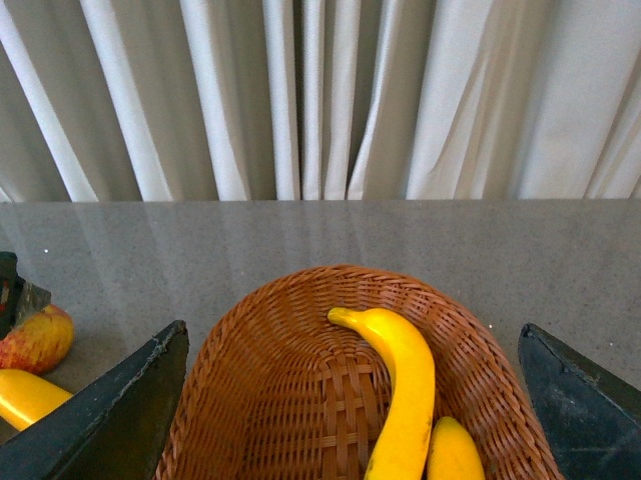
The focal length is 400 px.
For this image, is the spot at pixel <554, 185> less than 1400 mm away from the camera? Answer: Yes.
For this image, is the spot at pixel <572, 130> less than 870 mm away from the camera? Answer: Yes.
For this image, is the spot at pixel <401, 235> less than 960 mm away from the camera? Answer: Yes.
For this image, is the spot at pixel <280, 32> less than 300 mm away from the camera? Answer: No.
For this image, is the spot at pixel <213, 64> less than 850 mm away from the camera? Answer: Yes.
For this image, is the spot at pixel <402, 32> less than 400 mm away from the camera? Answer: No.
